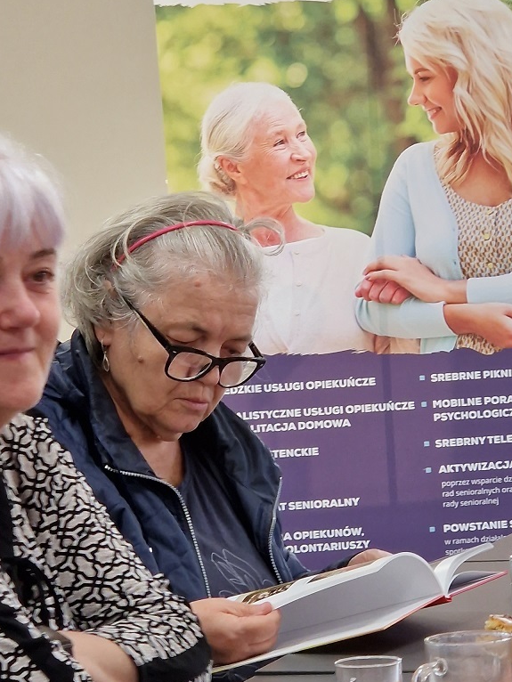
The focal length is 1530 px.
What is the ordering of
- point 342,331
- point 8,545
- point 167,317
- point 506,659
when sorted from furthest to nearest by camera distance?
1. point 342,331
2. point 167,317
3. point 8,545
4. point 506,659

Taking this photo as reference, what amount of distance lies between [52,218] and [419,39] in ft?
9.99

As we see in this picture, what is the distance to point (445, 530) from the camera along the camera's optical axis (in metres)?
4.50

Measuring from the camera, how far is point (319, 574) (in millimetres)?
2113

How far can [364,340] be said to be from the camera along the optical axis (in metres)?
4.44

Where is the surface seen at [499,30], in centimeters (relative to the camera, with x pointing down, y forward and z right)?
(-89, 442, 70)

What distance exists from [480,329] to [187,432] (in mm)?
2075

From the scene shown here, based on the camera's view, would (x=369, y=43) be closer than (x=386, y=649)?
No

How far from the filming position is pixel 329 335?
4435 mm

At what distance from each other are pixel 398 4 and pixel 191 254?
2.29m

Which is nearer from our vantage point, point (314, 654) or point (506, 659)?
point (506, 659)

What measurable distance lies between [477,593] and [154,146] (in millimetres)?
2778

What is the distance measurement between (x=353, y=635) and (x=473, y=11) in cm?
295

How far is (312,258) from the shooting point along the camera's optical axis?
14.6 feet

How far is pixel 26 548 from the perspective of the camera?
1656 millimetres

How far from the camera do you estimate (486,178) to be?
4.37 metres

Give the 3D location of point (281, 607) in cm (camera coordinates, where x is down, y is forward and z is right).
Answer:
(34, 194, 3)

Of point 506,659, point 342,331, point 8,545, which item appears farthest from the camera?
point 342,331

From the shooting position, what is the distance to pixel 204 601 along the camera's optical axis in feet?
6.26

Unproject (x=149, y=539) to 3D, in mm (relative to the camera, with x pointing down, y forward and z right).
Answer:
(297, 2267, -160)

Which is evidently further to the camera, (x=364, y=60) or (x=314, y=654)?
(x=364, y=60)

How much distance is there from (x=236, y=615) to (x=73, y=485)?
0.91 feet

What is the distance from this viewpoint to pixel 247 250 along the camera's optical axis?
243 centimetres
